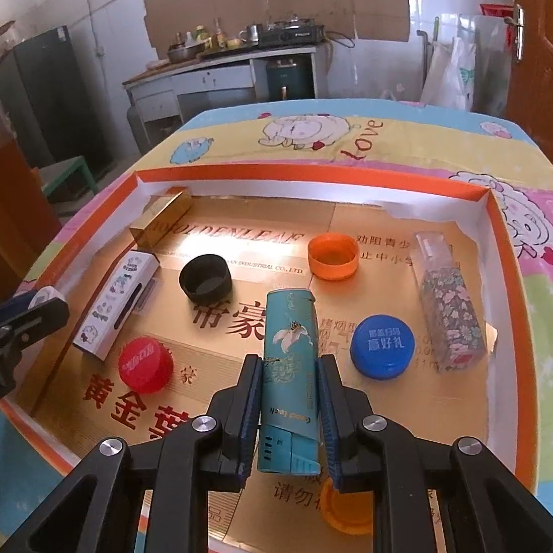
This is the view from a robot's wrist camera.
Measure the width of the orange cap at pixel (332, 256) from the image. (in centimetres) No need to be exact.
3 centimetres
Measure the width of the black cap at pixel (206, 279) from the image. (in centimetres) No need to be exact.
3 centimetres
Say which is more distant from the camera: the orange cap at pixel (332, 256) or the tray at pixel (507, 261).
the orange cap
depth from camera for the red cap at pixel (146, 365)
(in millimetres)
141 millimetres
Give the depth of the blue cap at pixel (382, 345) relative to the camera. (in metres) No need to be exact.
0.13 metres
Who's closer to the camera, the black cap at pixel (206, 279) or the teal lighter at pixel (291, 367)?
the teal lighter
